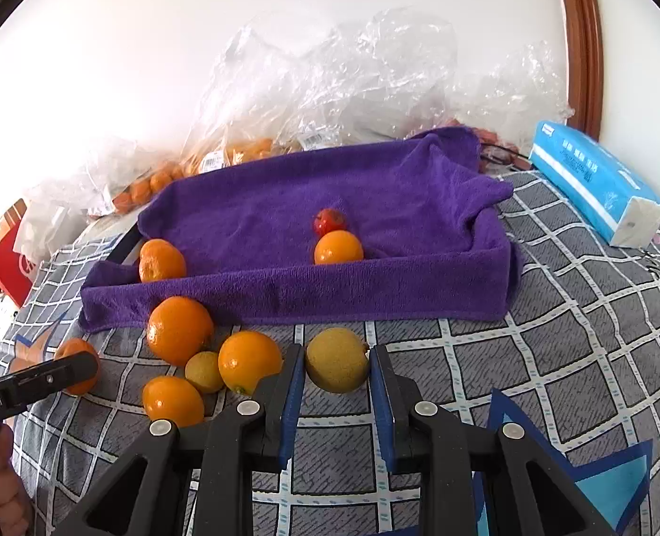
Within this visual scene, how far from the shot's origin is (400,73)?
0.261 meters

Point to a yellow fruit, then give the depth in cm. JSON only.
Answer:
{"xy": [338, 367], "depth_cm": 10.7}

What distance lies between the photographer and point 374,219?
239 mm

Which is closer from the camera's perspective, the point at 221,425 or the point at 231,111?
the point at 221,425

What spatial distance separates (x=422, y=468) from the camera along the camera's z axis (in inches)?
2.40

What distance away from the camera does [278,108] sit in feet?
1.208

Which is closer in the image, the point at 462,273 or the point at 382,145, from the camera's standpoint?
the point at 462,273

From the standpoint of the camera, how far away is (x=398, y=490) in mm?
93

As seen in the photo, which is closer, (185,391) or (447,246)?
(185,391)

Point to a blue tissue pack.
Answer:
[591, 179]

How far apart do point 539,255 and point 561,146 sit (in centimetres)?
13.8

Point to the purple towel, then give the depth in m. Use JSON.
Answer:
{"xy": [378, 193], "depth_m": 0.272}

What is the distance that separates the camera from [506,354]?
0.130 meters

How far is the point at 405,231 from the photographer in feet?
0.723

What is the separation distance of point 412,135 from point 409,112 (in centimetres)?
3.1

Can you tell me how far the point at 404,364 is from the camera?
0.140m

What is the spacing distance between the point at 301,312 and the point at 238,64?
1.203 ft

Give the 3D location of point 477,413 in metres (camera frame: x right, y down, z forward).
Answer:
(0.069, 0.067, 0.111)

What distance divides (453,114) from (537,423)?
0.367 m

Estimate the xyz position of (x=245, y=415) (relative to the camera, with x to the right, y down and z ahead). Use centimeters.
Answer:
(-2.4, 4.1, 7.2)
